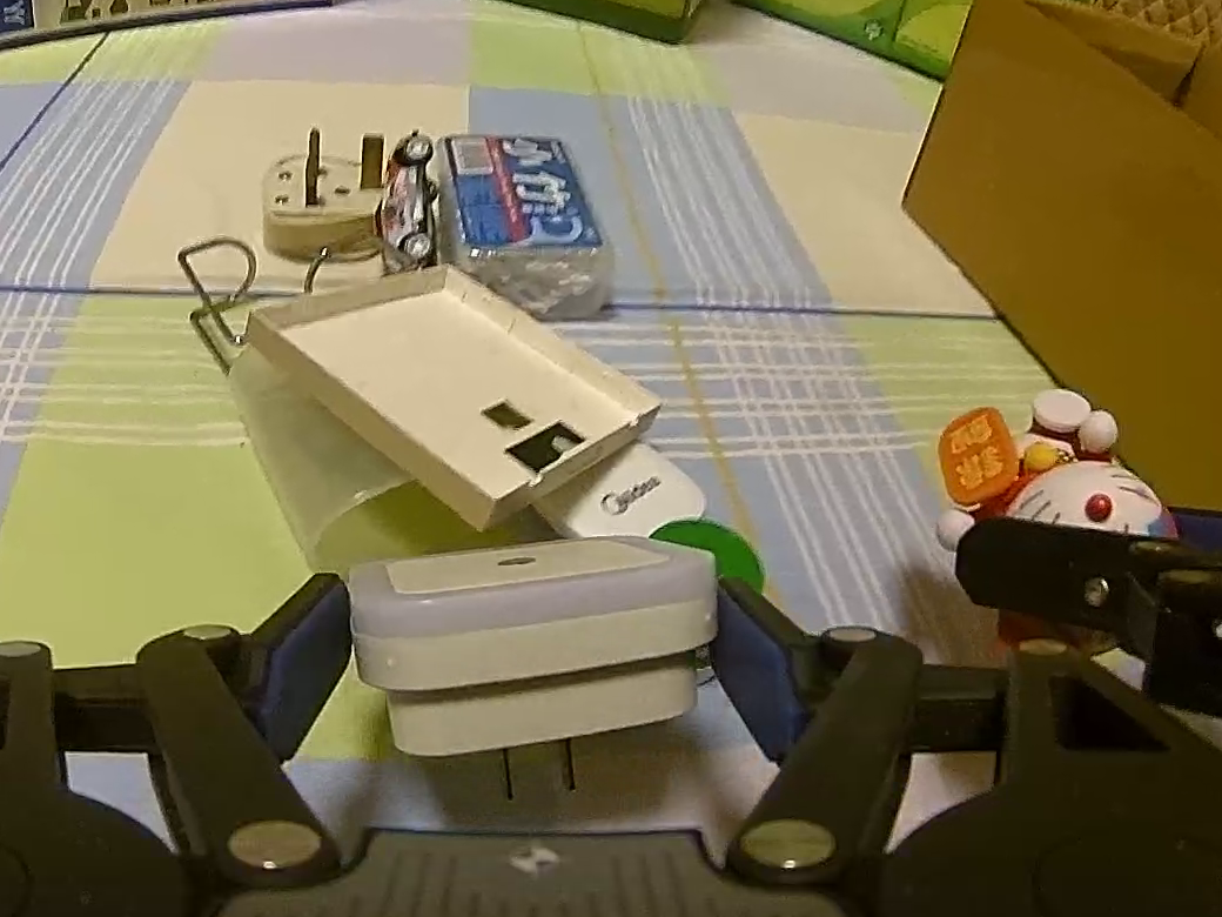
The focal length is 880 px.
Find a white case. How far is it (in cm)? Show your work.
Pixel: (551, 640)
Edges: (357, 664), (715, 622)
Size in the image = sqrt((715 - 357)^2 + (664 - 622)^2) = 360 px
Real size ≈ 5.7 cm
Distance = focal length * real size / size in the image = 880 * 5.7 / 360 = 13.9 cm
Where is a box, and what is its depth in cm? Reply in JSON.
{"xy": [1210, 273], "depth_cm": 24.2}
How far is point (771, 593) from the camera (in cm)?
23.6
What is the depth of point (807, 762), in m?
0.072
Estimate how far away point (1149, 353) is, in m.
0.277
